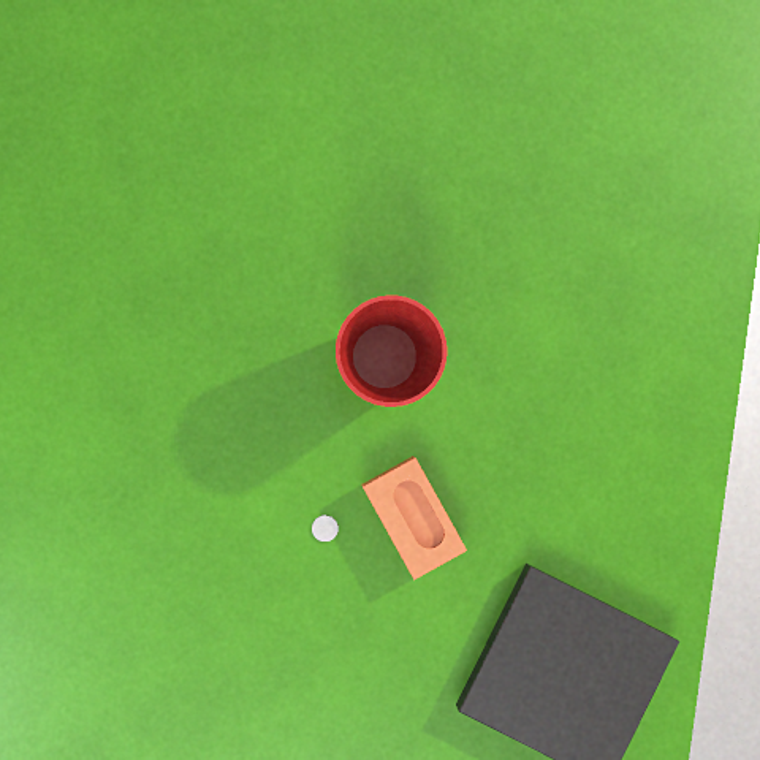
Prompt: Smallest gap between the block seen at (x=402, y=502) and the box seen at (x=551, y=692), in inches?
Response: 1.9 inches.

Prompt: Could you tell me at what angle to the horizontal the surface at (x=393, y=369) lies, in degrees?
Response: 0 degrees.

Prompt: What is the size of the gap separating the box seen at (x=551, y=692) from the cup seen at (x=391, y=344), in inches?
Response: 6.2 inches.

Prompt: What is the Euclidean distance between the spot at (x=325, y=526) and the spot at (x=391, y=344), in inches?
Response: 5.7 inches.

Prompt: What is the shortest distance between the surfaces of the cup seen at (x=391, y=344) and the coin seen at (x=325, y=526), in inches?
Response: 3.9 inches.

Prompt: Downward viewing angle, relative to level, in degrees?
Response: 87 degrees.

